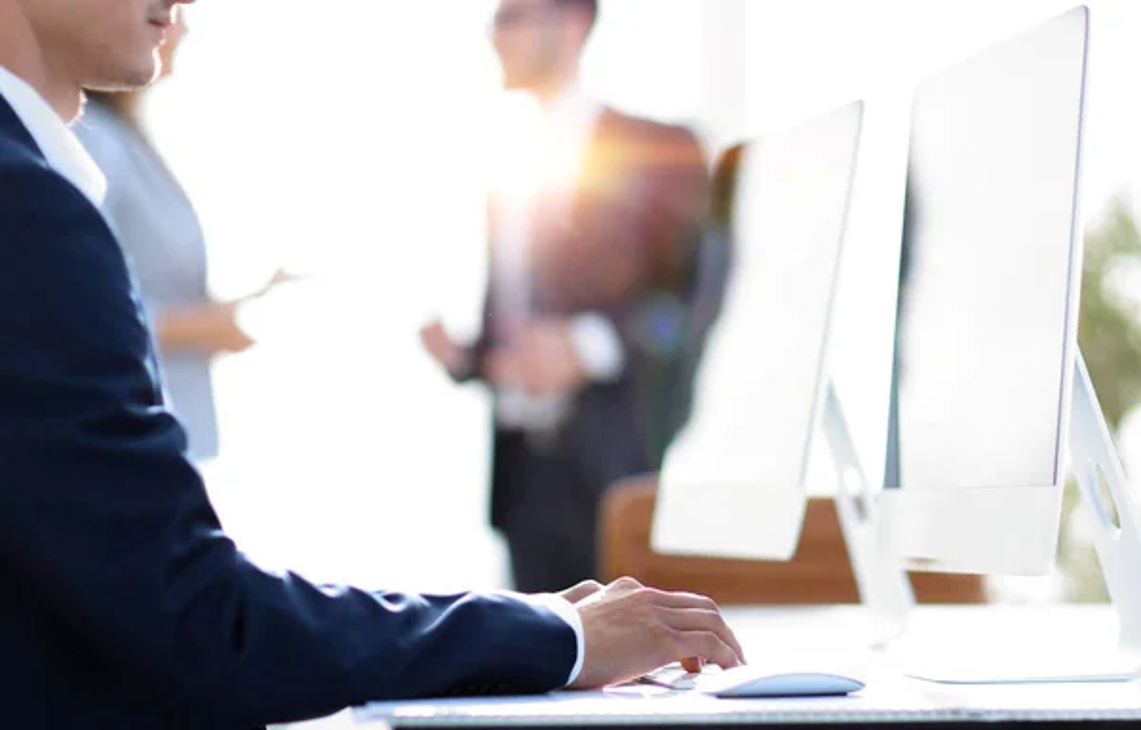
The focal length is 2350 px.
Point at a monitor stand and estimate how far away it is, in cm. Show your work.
Pixel: (866, 533)
Edges: (830, 383), (894, 639)
Span in pixels = √((894 - 830)² + (639 - 383)²) = 264 px
Real span ≈ 29.9 cm
Depth = focal length · real span / span in pixels = 2350 · 29.9 / 264 = 266.2 cm
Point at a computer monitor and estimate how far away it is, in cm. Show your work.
Pixel: (763, 346)
Edges: (717, 556), (816, 118)
Span in pixels = √((816 - 717)² + (556 - 118)²) = 449 px
Real span ≈ 50.5 cm
Depth = focal length · real span / span in pixels = 2350 · 50.5 / 449 = 264.3 cm
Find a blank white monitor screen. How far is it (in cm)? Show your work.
Pixel: (989, 267)
Edges: (940, 556), (1016, 38)
Span in pixels = √((1016 - 940)² + (556 - 38)²) = 524 px
Real span ≈ 51.3 cm
Depth = focal length · real span / span in pixels = 2350 · 51.3 / 524 = 230.1 cm
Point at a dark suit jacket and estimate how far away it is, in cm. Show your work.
Pixel: (626, 288)
Edges: (596, 497), (641, 120)
Span in pixels = √((641 - 596)² + (497 - 120)²) = 380 px
Real span ≈ 64.9 cm
Depth = focal length · real span / span in pixels = 2350 · 64.9 / 380 = 401.4 cm
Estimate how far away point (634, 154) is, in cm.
402.6
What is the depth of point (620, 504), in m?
4.00
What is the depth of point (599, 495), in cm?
409.9
